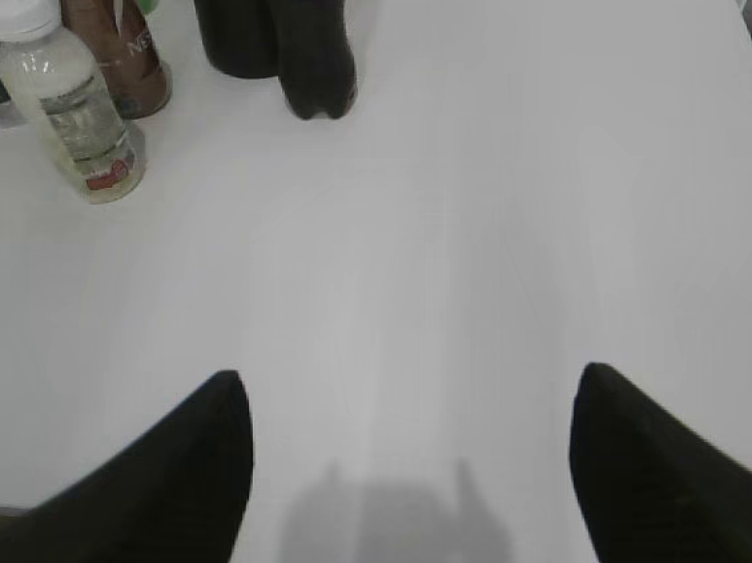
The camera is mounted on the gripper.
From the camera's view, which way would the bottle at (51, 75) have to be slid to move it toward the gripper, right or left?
right

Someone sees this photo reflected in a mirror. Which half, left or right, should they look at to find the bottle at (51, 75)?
right

